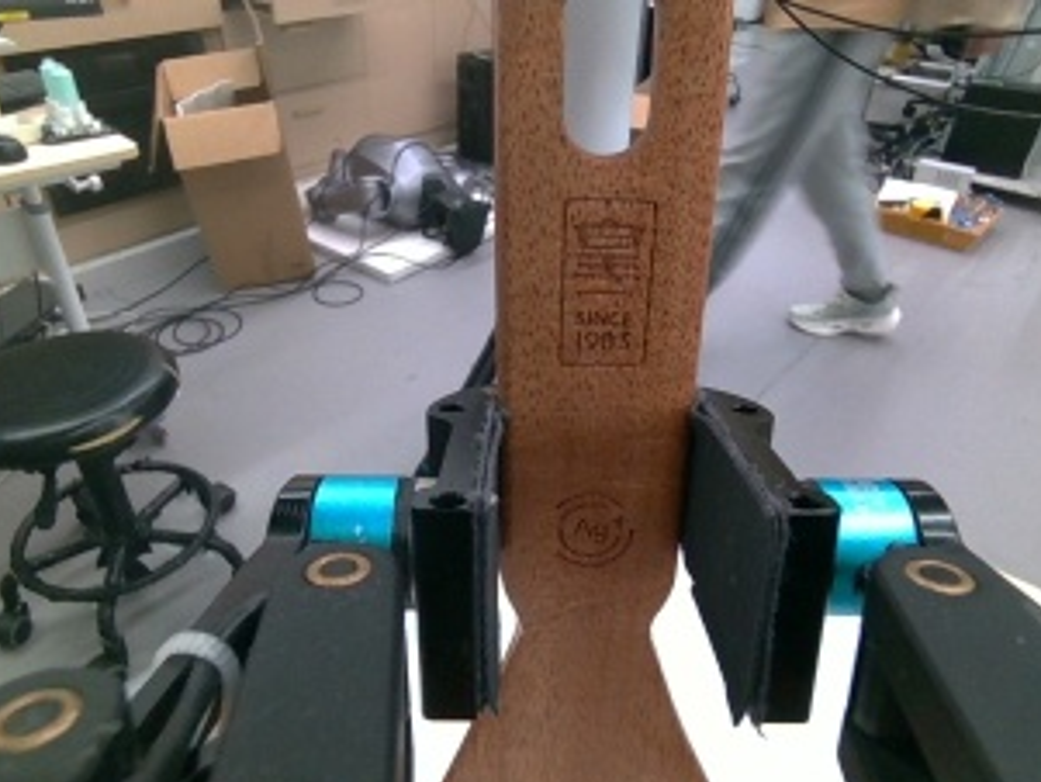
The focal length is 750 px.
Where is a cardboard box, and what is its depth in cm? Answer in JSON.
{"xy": [226, 143], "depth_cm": 188.1}
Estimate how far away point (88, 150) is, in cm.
128.5
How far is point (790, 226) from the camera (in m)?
2.704
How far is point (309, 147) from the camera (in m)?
2.745
